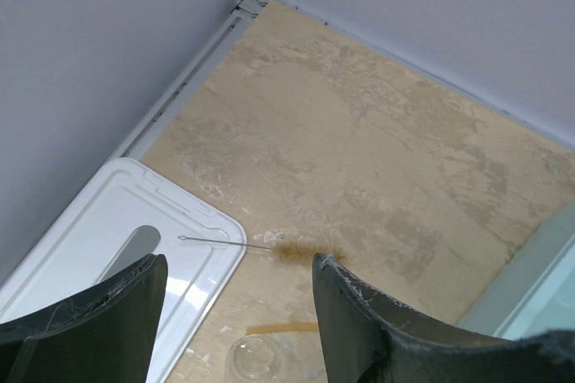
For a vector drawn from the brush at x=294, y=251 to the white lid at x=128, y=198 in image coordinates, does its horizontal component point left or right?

left

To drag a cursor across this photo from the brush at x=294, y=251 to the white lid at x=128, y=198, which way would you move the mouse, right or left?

left

